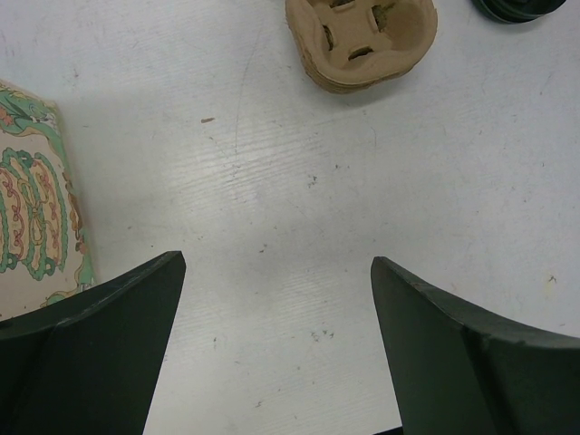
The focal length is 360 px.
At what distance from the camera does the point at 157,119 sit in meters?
0.33

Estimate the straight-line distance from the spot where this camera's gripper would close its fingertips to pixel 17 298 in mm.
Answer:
180

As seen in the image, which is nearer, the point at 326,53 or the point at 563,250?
the point at 326,53

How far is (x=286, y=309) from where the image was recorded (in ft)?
1.14

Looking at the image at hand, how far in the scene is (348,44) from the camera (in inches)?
11.85

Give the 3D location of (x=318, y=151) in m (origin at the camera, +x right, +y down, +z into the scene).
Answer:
(0.029, -0.066, 0.337)

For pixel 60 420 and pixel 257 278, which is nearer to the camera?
pixel 60 420

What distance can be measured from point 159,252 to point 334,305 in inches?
6.92

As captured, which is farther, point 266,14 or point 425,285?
point 266,14

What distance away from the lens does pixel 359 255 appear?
0.35 metres

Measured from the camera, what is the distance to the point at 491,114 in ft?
1.12

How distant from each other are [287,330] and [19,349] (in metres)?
0.30

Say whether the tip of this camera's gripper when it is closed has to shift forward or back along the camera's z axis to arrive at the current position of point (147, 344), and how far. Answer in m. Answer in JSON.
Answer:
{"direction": "back", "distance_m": 0.035}

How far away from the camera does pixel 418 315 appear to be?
0.10 m

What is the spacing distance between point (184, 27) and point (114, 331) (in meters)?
0.31

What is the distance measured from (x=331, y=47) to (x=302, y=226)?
6.24 inches

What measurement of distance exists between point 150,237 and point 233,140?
12.0cm

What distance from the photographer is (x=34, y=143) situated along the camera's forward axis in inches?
10.42

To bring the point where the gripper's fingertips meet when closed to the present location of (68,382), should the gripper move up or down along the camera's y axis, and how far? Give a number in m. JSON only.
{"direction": "down", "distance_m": 0.017}

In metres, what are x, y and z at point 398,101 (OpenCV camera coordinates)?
(0.104, -0.114, 0.336)

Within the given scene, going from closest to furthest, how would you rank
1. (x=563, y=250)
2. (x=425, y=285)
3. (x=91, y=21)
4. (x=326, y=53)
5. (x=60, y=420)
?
(x=60, y=420) → (x=425, y=285) → (x=326, y=53) → (x=91, y=21) → (x=563, y=250)

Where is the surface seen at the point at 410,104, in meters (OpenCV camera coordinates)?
(0.116, -0.111, 0.337)

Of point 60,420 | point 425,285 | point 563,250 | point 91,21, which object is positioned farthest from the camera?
point 563,250

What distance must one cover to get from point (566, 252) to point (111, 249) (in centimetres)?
45.0

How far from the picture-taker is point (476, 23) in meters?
0.33

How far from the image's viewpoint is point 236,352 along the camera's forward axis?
34.8 centimetres

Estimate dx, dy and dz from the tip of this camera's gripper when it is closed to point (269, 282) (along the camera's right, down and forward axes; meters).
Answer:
(-0.013, 0.041, 0.195)
